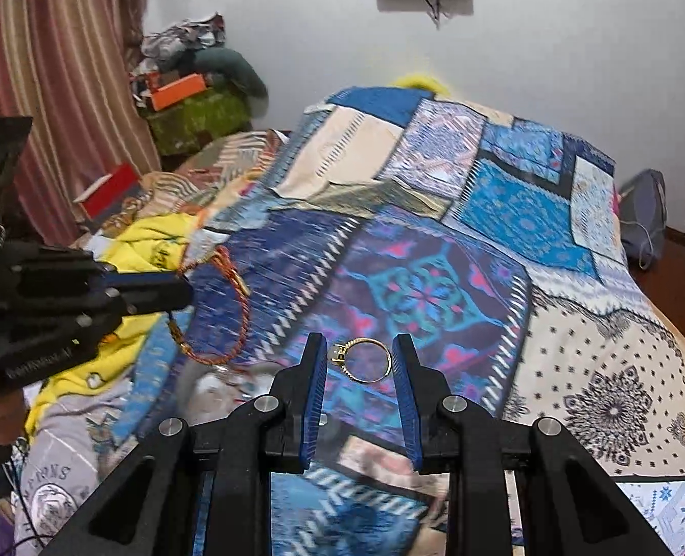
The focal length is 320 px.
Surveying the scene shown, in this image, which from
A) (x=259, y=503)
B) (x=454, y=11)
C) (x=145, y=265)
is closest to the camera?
(x=259, y=503)

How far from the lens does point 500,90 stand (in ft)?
3.48

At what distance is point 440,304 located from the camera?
28.4 centimetres

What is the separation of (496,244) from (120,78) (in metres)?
2.02

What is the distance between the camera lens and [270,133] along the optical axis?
3.292ft

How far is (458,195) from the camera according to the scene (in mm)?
534

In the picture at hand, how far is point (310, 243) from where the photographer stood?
35.2cm

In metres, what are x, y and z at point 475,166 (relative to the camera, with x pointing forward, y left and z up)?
(0.557, -0.263, 0.220)

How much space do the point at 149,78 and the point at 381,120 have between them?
144.9cm

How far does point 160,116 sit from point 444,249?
5.538 ft

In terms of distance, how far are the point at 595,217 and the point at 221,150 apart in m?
1.20

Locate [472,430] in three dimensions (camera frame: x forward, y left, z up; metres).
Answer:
(0.068, -0.032, -0.038)

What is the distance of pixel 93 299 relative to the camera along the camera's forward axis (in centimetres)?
11.3

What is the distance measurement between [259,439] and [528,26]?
147.1 centimetres

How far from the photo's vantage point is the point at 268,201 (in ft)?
1.67

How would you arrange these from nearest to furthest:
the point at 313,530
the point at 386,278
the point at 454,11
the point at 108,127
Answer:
the point at 313,530, the point at 386,278, the point at 454,11, the point at 108,127

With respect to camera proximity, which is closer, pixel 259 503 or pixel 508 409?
pixel 259 503

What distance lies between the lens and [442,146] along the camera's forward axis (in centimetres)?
60.8

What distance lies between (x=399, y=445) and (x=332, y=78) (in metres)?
1.59

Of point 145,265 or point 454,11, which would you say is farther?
point 454,11

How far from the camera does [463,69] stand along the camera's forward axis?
107.0cm

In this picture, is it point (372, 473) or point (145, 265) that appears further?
point (145, 265)

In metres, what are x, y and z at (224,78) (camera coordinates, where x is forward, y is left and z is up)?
(1.318, 0.625, 1.023)
